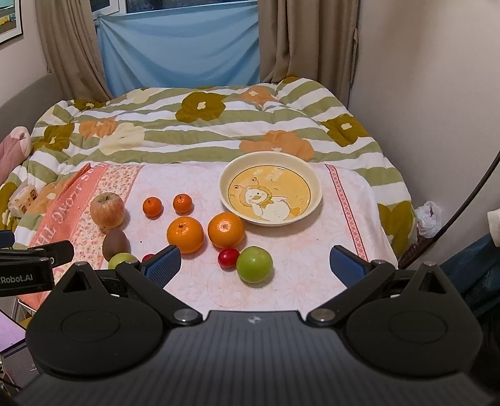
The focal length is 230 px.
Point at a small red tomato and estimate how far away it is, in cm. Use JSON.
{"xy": [228, 257], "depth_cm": 33.5}
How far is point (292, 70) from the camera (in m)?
1.199
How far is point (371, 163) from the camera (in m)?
0.748
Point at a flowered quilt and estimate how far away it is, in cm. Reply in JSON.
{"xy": [294, 116], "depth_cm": 96.8}
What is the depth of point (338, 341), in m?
0.045
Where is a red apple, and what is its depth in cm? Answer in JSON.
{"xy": [106, 206], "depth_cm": 35.3}
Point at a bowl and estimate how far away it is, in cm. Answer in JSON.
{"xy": [268, 188], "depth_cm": 46.2}
